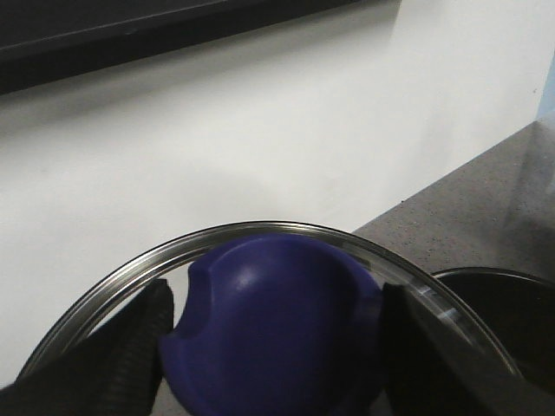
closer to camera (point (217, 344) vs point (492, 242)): point (217, 344)
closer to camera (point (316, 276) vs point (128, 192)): point (316, 276)
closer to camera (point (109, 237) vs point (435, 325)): point (435, 325)
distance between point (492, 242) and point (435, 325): 50.0 cm
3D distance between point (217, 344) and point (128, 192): 24.0 cm
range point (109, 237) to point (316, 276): 25.3 cm
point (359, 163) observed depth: 50.2 cm
